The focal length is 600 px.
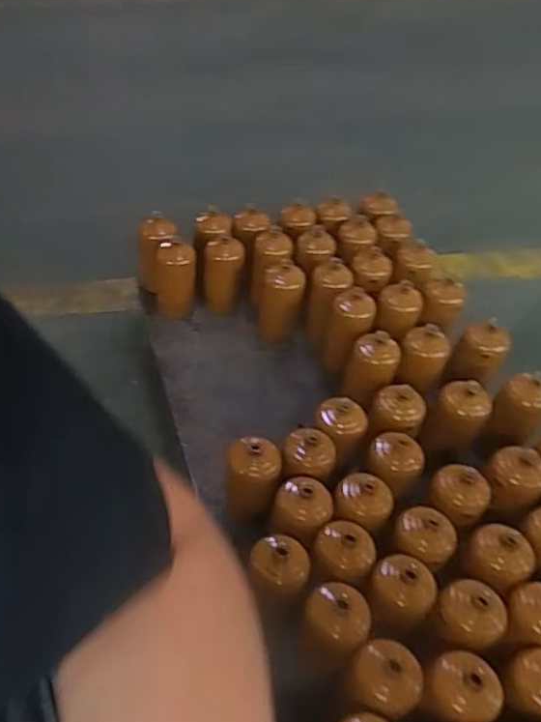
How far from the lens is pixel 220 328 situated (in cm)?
135.0

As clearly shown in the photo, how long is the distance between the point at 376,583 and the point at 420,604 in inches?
2.36

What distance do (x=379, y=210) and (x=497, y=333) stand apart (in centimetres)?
43.1

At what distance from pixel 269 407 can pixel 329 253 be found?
0.347 metres

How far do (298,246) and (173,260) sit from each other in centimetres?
26.5

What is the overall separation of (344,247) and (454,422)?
1.527 feet

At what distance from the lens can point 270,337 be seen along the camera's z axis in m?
1.336

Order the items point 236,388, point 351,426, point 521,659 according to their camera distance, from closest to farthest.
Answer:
point 521,659
point 351,426
point 236,388

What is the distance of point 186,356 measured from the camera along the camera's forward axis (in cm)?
127.7

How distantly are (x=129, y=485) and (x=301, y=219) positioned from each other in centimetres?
121.3

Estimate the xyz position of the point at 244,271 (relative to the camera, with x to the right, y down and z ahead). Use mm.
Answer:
(-66, -190, 1275)

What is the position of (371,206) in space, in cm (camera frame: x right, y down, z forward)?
(21.3, -35.2, 142.4)

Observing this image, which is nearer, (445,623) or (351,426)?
(445,623)

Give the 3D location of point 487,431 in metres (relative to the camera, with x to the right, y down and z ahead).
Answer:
(0.365, 0.123, 1.110)

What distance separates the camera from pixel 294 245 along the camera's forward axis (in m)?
1.302

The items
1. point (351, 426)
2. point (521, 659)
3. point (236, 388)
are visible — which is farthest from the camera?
point (236, 388)

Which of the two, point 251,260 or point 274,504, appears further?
point 251,260

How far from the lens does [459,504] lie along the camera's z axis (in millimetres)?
917

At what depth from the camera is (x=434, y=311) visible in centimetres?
125.5

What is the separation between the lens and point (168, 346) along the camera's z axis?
128.3cm

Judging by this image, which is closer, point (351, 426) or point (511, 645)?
point (511, 645)

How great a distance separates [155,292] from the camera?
1.343m

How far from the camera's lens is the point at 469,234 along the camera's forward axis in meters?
2.096
